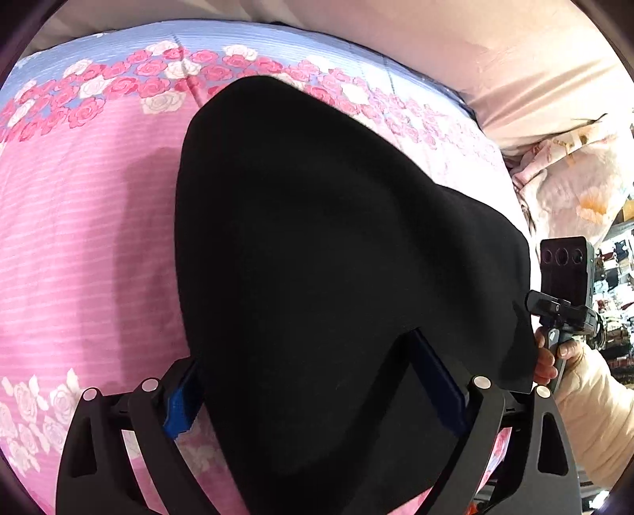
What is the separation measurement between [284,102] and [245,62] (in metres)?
0.151

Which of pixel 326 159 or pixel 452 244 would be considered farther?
pixel 452 244

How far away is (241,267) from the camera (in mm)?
86

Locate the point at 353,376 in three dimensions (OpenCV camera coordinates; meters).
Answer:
(0.015, 0.046, 0.094)

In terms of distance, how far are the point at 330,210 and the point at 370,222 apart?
0.90 inches

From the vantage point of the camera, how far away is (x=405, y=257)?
0.125 m

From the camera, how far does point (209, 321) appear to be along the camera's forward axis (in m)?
0.083

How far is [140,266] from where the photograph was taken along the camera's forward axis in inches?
3.93

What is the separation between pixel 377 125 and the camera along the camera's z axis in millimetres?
237

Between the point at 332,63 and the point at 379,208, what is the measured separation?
10.61 inches

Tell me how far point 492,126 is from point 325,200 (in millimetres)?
617

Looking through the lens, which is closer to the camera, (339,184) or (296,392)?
(296,392)

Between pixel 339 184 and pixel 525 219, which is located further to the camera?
pixel 525 219

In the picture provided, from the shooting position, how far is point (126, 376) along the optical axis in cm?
8.0

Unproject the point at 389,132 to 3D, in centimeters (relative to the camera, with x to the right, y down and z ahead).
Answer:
(8.3, -15.2, 24.4)

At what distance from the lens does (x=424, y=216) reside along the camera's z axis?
13.2cm

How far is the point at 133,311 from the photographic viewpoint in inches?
3.63

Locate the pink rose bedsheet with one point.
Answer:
(79, 238)
